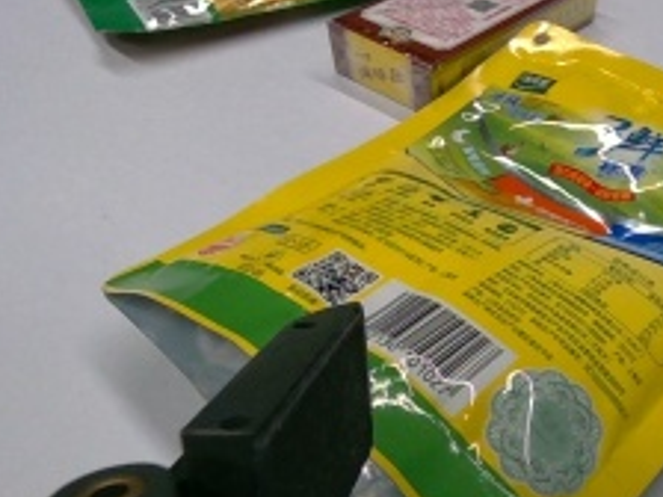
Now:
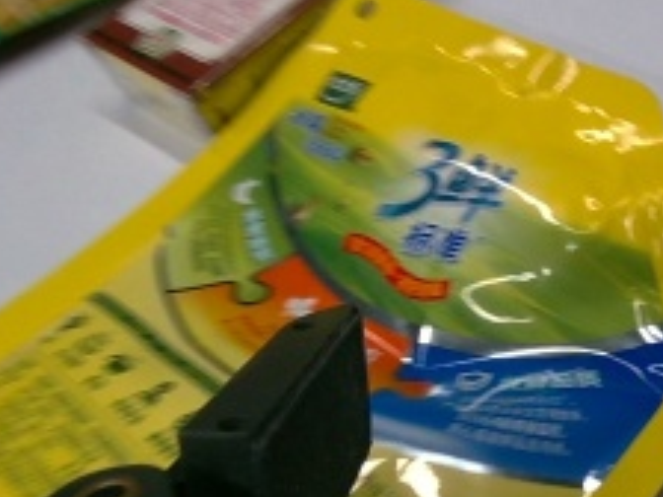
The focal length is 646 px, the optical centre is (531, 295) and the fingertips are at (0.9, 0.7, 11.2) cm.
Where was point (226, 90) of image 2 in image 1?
[447, 71]
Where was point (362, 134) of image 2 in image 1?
[556, 108]
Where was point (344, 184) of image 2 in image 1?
[545, 135]
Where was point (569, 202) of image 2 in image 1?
out of view
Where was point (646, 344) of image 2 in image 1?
out of view
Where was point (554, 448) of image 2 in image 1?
out of view
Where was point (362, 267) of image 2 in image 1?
[565, 182]
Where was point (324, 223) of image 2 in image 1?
[531, 156]
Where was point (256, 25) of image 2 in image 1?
[470, 34]
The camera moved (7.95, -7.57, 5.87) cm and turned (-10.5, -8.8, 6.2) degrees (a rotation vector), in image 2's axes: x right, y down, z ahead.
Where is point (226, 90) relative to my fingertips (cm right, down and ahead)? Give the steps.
Same point in image 1: (447, 71)
Lens distortion: small
With the camera's turn undone = (447, 71) rotated by (10.5, 8.8, -6.2) degrees = (512, -63)
Shift in x = 512 - 226 = 286 px
Pixels from centre = 512 - 531 = -19 px
Depth = (focal length * move right - pixels from centre * move ahead) / shift = (646 * 7.95 - (-19) * 5.87) / 286 = (5135.7 - (-111.53)) / 286 = 5247.23 / 286 = 18.3 cm
Right of the camera = (x - centre x) * depth / focal length = (226 - 531) * 18.3 / 646 = -8.6 cm
Down from the camera = (y - centre y) * depth / focal length = (90 - 295) * 18.3 / 646 = -5.8 cm
Offset = (right, down, depth) - fingertips = (-8.6, -5.8, 18.3) - (0.9, 0.7, 11.2) = (-9.5, -6.5, 7.1) cm
Would the fingertips close on that exact spot? no
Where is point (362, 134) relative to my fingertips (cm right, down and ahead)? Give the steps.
Same point in image 1: (556, 108)
Lens distortion: small
With the camera's turn undone = (556, 108) rotated by (10.5, 8.8, -6.2) degrees = (633, -41)
Shift in x = 633 - 362 = 271 px
Pixels from centre = 633 - 531 = 102 px
Depth = (focal length * move right - pixels from centre * move ahead) / shift = (646 * 7.95 - 102 * 5.87) / 271 = (5135.7 - 598.74) / 271 = 4536.96 / 271 = 16.7 cm
Right of the camera = (x - centre x) * depth / focal length = (362 - 531) * 16.7 / 646 = -4.4 cm
Down from the camera = (y - centre y) * depth / focal length = (134 - 295) * 16.7 / 646 = -4.2 cm
Offset = (right, down, depth) - fingertips = (-4.4, -4.2, 16.7) - (0.9, 0.7, 11.2) = (-5.3, -4.9, 5.5) cm
Would the fingertips close on that exact spot? no
